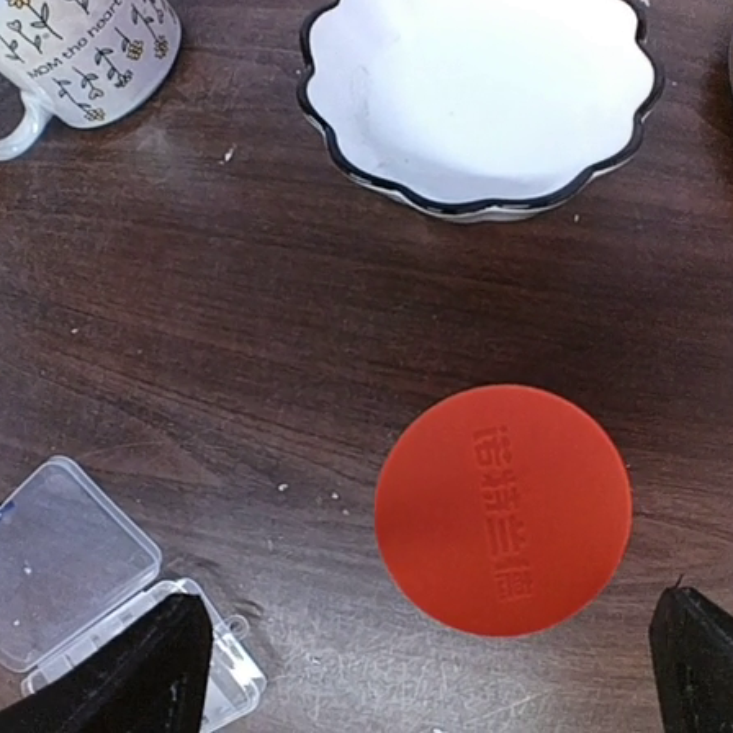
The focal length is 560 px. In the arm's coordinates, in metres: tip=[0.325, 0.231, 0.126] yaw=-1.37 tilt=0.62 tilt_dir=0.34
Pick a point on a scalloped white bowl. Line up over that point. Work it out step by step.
Scalloped white bowl: at (481, 79)
Going straight down, the gripper lands at: (435, 620)
Offset right in the image ≈ 0.017 m
Offset up in the image ≈ 0.190 m
Image right, in the arm's axes = (cos(yaw), sin(yaw)) = (cos(-1.37), sin(-1.37)) = (0.199, -0.980)
Image up, in the arm's axes = (-sin(yaw), cos(yaw)) = (0.980, 0.199)
Move = offset right × image right + offset up × image up = 0.017 × (0.199, -0.980) + 0.190 × (0.980, 0.199) = (0.190, 0.021) m
New position = tip + move = (0.325, 0.231) + (0.190, 0.021) = (0.515, 0.252) m
Length of the move = √(0.190² + 0.021²) = 0.191 m
Lined up before moving (within 0.02 m)? 0.191 ≥ 0.02, so no
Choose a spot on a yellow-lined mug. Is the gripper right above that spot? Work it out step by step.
Yellow-lined mug: at (74, 22)
Going straight down, the gripper lands at: (435, 620)
Offset right in the image ≈ -0.150 m
Offset up in the image ≈ 0.205 m
Image right, in the arm's axes = (cos(yaw), sin(yaw)) = (cos(-1.37), sin(-1.37)) = (0.199, -0.980)
Image up, in the arm's axes = (-sin(yaw), cos(yaw)) = (0.980, 0.199)
Move = offset right × image right + offset up × image up = -0.150 × (0.199, -0.980) + 0.205 × (0.980, 0.199) = (0.171, 0.188) m
New position = tip + move = (0.325, 0.231) + (0.171, 0.188) = (0.496, 0.419) m
Length of the move = √(0.171² + 0.188²) = 0.254 m
Lined up (within 0.02 m)? 0.254 ≥ 0.02, so no
